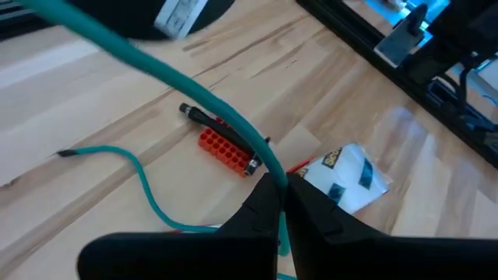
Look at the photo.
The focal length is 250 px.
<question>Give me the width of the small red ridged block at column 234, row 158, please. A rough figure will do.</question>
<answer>Probably around 2 cm.</answer>
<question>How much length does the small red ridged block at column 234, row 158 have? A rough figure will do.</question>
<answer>6 cm or so.</answer>
